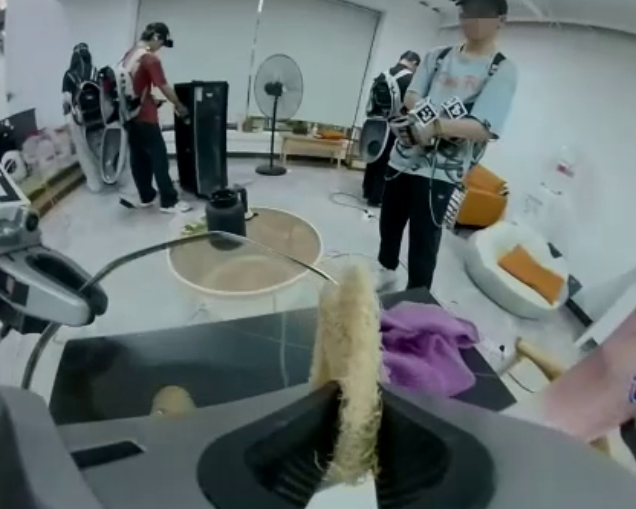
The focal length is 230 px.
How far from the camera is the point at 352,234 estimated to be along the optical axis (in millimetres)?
1976

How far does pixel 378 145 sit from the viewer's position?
6.965 feet

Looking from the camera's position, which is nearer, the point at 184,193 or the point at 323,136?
the point at 184,193

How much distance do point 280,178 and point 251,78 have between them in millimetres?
1748

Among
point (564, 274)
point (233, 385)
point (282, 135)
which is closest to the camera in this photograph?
point (233, 385)

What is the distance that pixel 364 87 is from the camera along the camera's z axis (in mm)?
3348

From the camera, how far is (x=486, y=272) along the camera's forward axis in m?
1.429

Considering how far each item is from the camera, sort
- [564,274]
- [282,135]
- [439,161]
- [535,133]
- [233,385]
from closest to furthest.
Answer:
[233,385]
[439,161]
[564,274]
[535,133]
[282,135]

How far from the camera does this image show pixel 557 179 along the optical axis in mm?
1345

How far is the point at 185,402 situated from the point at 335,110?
14.004 feet

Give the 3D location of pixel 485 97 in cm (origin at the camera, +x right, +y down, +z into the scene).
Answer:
(60.9, -62.8, 65.1)

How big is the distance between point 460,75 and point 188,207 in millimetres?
2259

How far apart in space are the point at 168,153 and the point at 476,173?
14.655 ft

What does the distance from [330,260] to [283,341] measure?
1.408 m

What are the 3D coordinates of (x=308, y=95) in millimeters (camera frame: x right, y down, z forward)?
(-232, -2546, 3370)

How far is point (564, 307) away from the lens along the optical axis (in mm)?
1359

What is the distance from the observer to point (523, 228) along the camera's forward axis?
1.594 meters

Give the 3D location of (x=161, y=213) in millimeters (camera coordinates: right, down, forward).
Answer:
(-1457, -393, 1994)

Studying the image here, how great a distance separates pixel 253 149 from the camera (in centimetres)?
361.5

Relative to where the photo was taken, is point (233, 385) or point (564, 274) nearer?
point (233, 385)

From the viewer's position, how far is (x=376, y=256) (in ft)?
5.726

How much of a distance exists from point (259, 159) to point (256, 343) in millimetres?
3918

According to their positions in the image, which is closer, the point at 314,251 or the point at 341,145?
the point at 314,251
